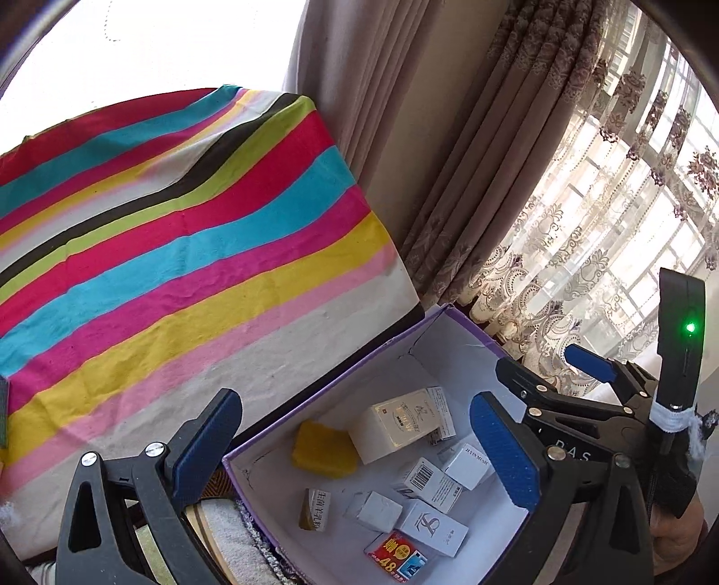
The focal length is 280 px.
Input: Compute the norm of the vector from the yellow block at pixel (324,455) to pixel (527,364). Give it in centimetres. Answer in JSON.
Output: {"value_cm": 107.2}
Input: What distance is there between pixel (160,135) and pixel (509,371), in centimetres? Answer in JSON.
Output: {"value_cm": 63.6}
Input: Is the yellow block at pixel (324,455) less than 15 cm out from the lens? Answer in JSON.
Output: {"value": false}
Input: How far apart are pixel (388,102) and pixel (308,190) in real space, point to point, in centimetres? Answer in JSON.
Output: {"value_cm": 35.1}
